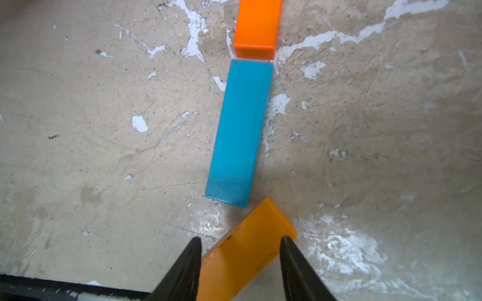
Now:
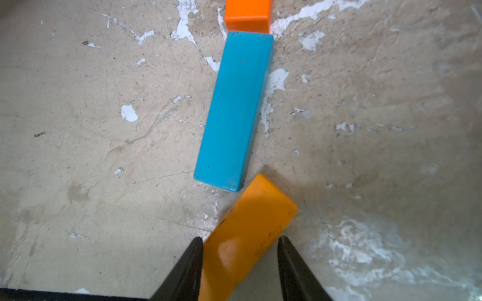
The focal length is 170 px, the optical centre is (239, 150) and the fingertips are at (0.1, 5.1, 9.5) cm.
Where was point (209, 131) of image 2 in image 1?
[218, 149]
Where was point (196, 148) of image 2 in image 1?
[202, 162]
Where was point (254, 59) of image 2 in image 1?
[259, 88]
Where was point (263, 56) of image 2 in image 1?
[265, 83]
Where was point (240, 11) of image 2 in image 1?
[248, 40]
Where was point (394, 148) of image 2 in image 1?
[380, 176]
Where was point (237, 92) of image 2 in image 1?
[242, 116]
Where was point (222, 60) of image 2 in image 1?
[228, 82]
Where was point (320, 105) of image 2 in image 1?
[317, 131]
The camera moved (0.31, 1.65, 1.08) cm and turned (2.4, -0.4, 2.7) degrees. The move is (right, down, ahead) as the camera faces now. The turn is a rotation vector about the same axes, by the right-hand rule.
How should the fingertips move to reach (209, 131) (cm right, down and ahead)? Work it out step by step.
Same point in image 1: (218, 149)
Lens distortion: small
With the camera's turn undone = (218, 149) rotated by (-2.4, 0.4, -2.7) degrees = (219, 157)
Parallax in y = 157 - 131 = 26 px
Pixels from centre = 157 - 150 = 7 px
Depth = (focal length · move down - pixels from centre · move ahead) / parallax = (170 · 1.65 - 7 · 1.08) / 26 = (280.5 - 7.56) / 26 = 272.94 / 26 = 10.5 cm
Right of the camera = (x - centre x) · depth / focal length = (209 - 239) · 10.5 / 170 = -1.9 cm
Down from the camera = (y - centre y) · depth / focal length = (131 - 150) · 10.5 / 170 = -1.2 cm
From the fingertips = (right, down, depth) - fingertips = (-1.9, -1.2, 10.5) - (0.1, 5.1, 9.5) = (-2.0, -6.3, 1.0) cm
Between the fingers? no
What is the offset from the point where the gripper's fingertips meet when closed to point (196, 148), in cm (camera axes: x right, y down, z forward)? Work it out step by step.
Same point in image 1: (202, 162)
Lens distortion: small
With the camera's turn undone = (202, 162) rotated by (-2.4, 0.4, -2.7) degrees = (204, 171)
Parallax in y = 171 - 148 = 23 px
Pixels from centre = 171 - 150 = 21 px
Depth = (focal length · move down - pixels from centre · move ahead) / parallax = (170 · 1.65 - 21 · 1.08) / 23 = (280.5 - 22.68) / 23 = 257.82 / 23 = 11.2 cm
Right of the camera = (x - centre x) · depth / focal length = (196 - 239) · 11.2 / 170 = -2.8 cm
Down from the camera = (y - centre y) · depth / focal length = (148 - 150) · 11.2 / 170 = -0.1 cm
From the fingertips = (right, down, depth) - fingertips = (-2.8, -0.1, 11.2) - (0.1, 5.1, 9.5) = (-2.9, -5.2, 1.7) cm
Between the fingers? no
